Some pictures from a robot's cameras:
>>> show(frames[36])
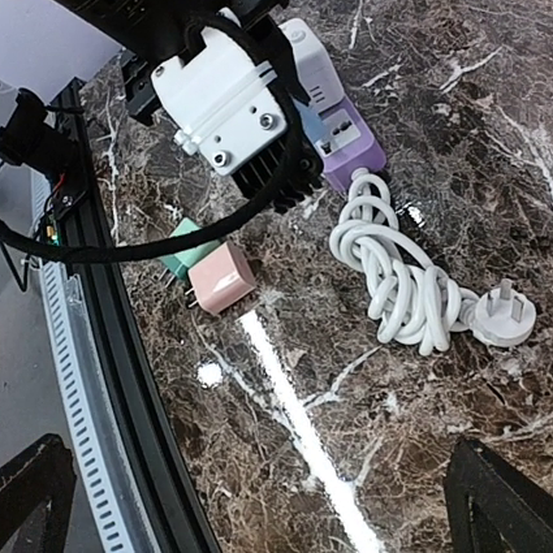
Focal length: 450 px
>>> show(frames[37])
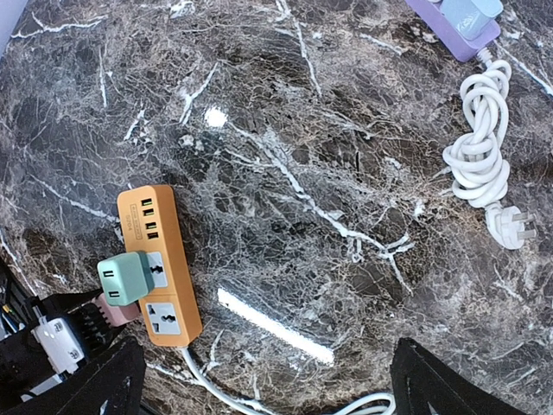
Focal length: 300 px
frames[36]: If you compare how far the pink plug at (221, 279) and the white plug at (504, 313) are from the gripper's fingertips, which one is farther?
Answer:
The pink plug.
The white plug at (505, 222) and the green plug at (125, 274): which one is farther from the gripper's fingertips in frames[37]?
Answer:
The white plug.
